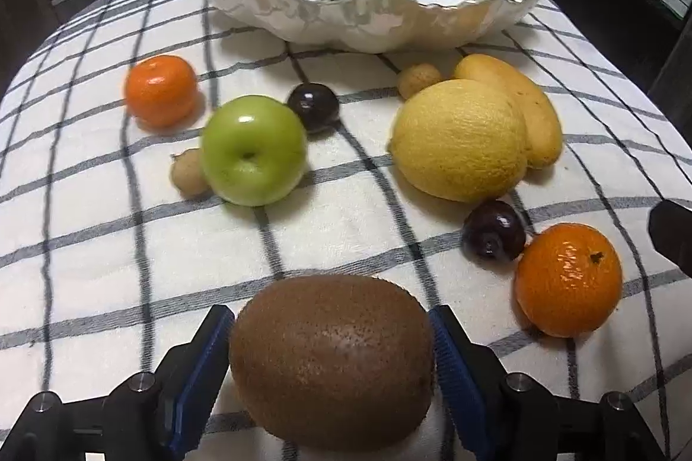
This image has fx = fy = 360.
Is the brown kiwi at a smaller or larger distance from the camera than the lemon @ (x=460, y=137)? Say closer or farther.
closer
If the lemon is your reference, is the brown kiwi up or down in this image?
down
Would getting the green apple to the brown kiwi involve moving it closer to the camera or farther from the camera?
closer
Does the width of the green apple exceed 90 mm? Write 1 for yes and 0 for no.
0
